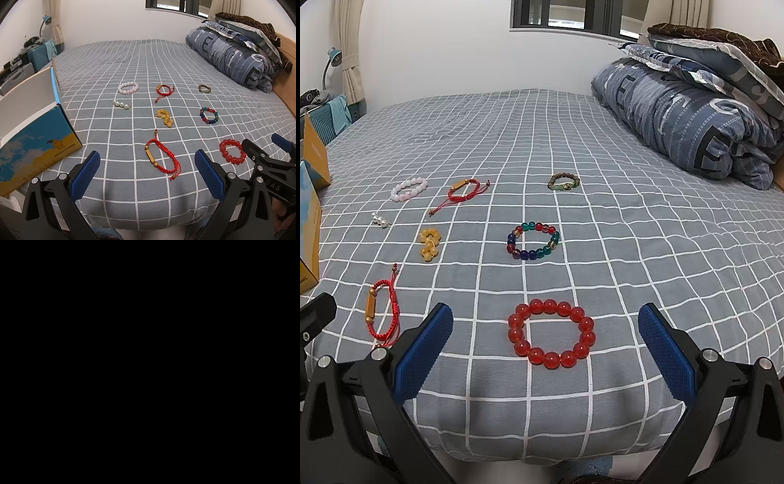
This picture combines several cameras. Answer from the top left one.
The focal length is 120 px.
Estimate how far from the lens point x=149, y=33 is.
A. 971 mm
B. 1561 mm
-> A
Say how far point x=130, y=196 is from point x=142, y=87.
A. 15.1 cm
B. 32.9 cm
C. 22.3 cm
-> B
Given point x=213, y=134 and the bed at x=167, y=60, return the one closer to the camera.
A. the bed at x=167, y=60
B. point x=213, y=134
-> B
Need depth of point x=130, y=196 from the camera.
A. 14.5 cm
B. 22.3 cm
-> A
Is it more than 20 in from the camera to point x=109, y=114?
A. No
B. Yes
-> A
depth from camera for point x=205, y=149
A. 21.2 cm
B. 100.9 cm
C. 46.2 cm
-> A
